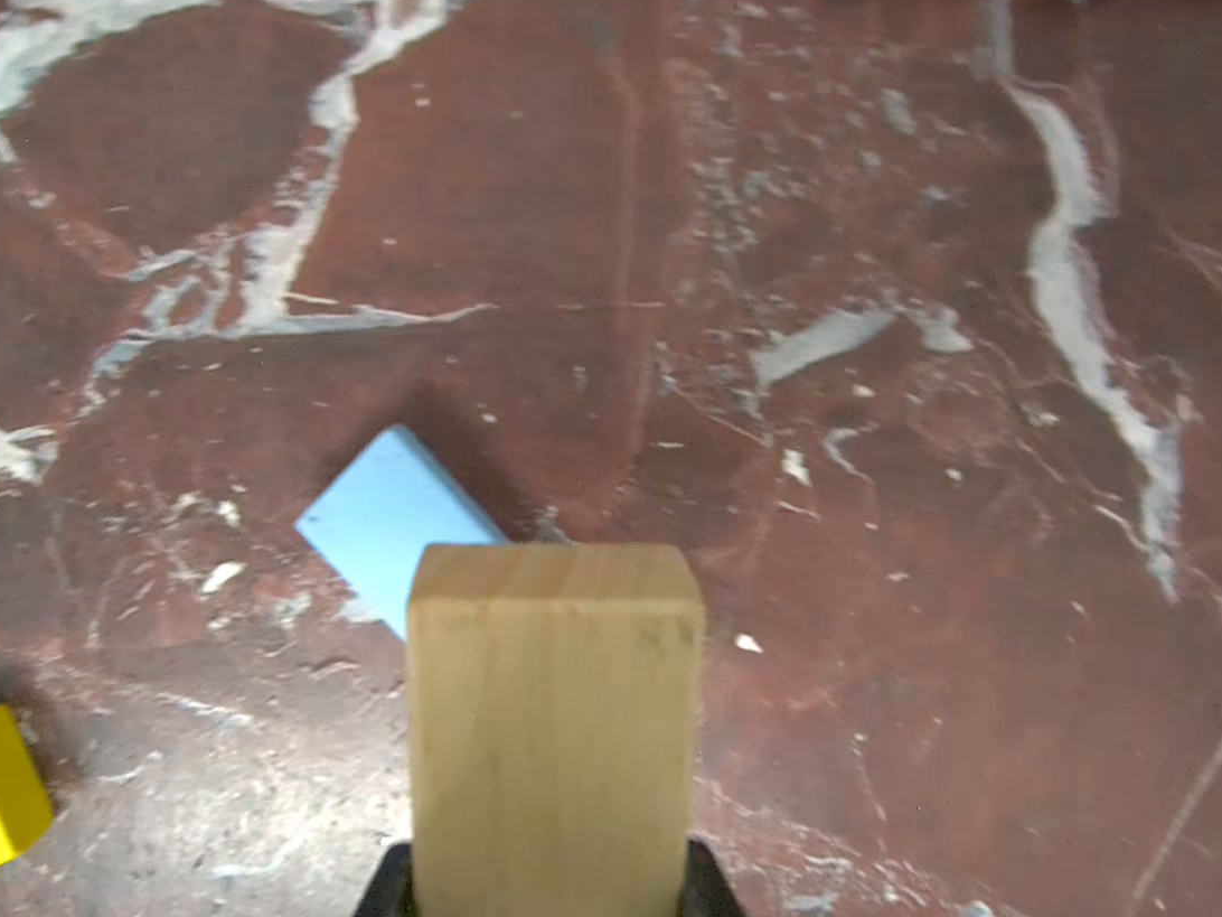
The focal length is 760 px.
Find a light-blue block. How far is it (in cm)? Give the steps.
Pixel: (397, 508)
Edges: (343, 579), (452, 479)
Size in pixels = sqrt((452 - 343)^2 + (579 - 479)^2) = 148 px
Real size: about 3.1 cm
Distance from the camera = focal length * real size / size in pixels = 760 * 3.1 / 148 = 15.9 cm
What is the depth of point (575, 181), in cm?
16.8
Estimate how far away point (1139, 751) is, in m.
0.181
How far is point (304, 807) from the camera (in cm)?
18.0
